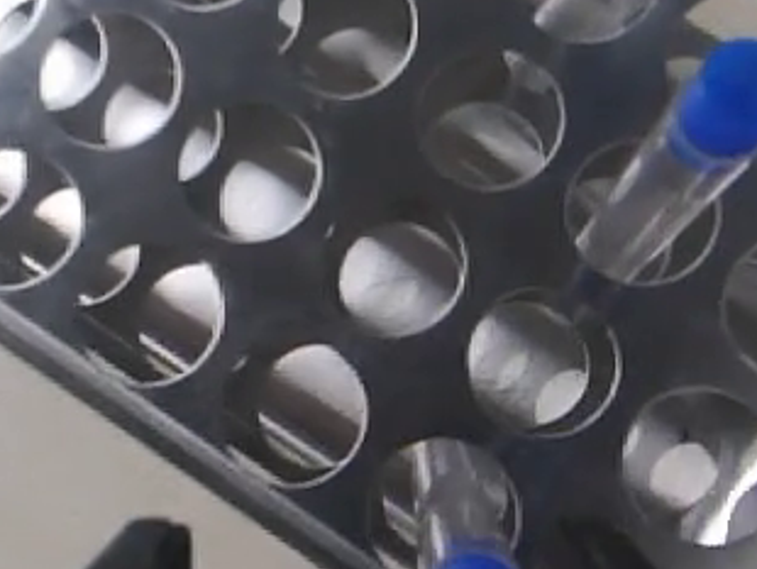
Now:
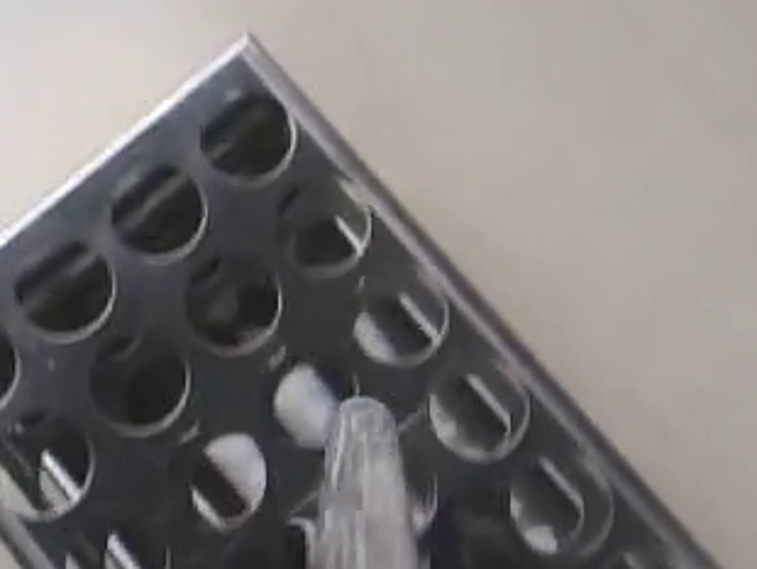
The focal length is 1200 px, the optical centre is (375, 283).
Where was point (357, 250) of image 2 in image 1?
out of view
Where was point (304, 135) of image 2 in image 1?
out of view
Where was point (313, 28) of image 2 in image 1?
out of view
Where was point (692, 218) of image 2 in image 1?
out of view
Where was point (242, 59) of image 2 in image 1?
out of view
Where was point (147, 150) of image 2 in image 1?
out of view
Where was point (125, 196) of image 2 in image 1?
out of view
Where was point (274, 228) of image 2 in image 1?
out of view
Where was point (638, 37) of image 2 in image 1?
out of view
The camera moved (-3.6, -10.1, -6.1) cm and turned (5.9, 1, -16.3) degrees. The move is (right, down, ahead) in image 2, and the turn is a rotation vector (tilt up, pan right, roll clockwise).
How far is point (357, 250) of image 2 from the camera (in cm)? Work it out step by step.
Match in image 1: out of view, so can't triangulate
Depth by eye ≈ 26.2 cm
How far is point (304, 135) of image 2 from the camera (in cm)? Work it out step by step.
Match in image 1: out of view, so can't triangulate
Depth by eye ≈ 26.7 cm
